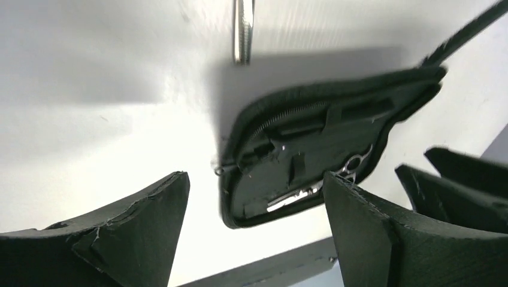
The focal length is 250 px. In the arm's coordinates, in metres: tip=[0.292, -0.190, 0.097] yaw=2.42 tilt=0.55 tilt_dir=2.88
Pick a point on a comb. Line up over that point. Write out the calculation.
Comb: pixel (468, 31)
Going straight down, the gripper lands at: (208, 118)
Gap right in the image ≈ 0.318 m
Gap up in the image ≈ 0.037 m
Image right, in the arm's axes = (cos(yaw), sin(yaw)) = (cos(2.42), sin(2.42)) = (-0.751, 0.661)
Image up, in the arm's axes = (-sin(yaw), cos(yaw)) = (-0.661, -0.751)
Move = gap right × image right + gap up × image up = 0.318 × (-0.751, 0.661) + 0.037 × (-0.661, -0.751) = (-0.263, 0.182) m
New position = tip + move = (0.292, -0.190) + (-0.263, 0.182) = (0.029, -0.008) m
Length of the move = √((-0.263)² + 0.182²) = 0.320 m
Lined up before the move (within 0.02 m)? 0.320 ≥ 0.02, so no
